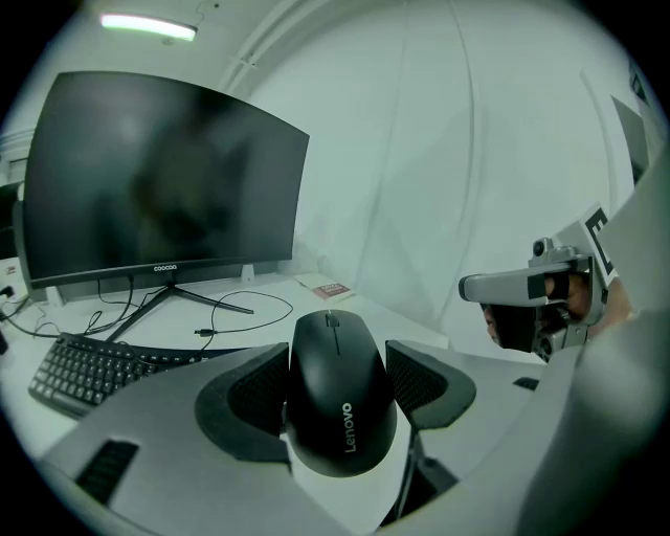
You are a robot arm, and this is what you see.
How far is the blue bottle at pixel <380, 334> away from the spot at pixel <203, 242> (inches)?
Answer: not in frame
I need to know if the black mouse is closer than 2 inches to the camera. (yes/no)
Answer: no
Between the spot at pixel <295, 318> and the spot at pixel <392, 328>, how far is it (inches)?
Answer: 10.2 inches
